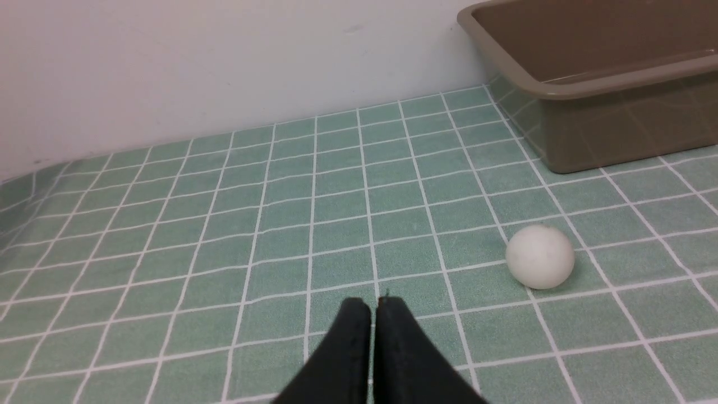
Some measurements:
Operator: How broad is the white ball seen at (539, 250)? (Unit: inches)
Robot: 1.6 inches
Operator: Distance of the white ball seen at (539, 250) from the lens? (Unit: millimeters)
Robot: The white ball seen at (539, 250) sits about 306 millimeters away.
